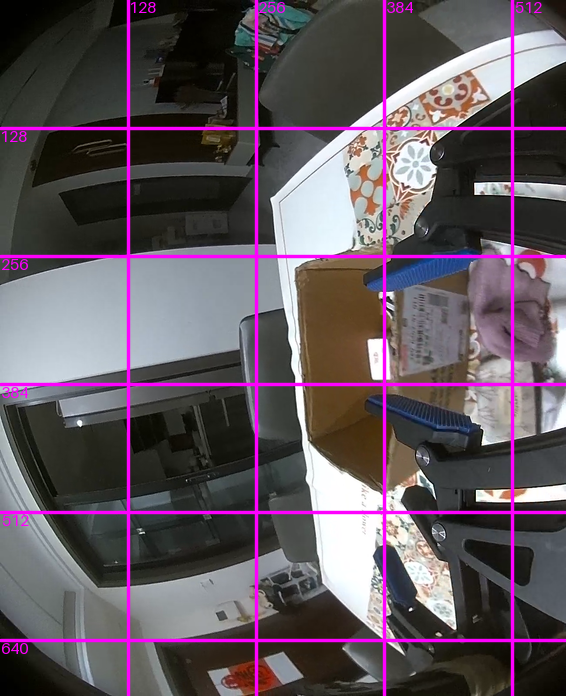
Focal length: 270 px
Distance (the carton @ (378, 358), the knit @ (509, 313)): 17 centimetres
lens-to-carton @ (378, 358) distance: 31 centimetres
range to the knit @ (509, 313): 18 centimetres
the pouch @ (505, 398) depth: 22 centimetres
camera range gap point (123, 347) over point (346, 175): 74 centimetres
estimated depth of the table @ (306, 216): 52 centimetres
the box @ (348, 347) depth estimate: 35 centimetres
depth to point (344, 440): 34 centimetres
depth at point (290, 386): 72 centimetres
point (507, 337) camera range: 19 centimetres
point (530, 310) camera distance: 18 centimetres
